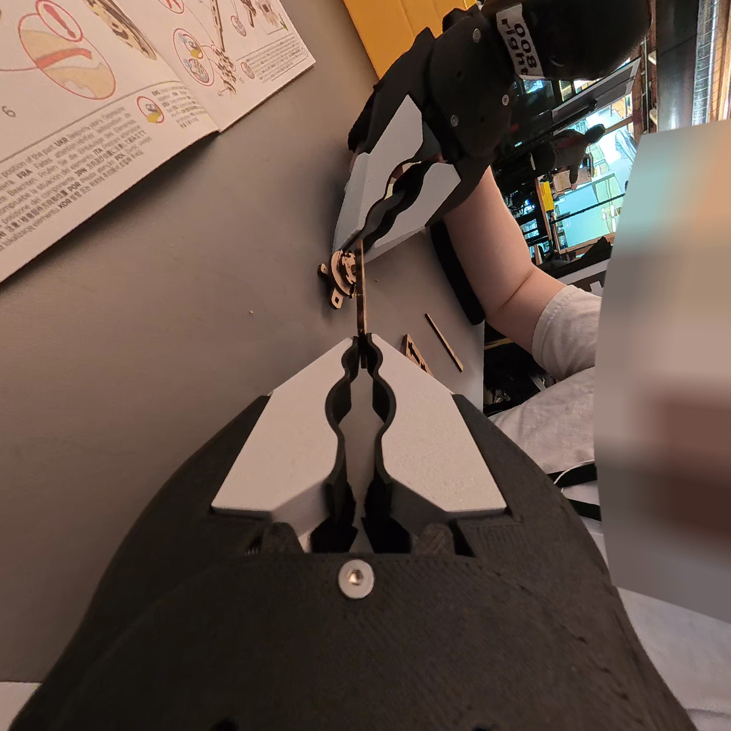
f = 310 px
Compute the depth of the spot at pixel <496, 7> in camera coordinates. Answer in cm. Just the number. 17.5
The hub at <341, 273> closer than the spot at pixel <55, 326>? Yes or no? no
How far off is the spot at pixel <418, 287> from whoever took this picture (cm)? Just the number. 33.2
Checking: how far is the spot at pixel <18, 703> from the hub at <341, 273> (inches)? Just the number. 7.9
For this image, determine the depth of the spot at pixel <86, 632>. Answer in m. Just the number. 0.048
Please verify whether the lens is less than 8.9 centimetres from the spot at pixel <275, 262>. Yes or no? no
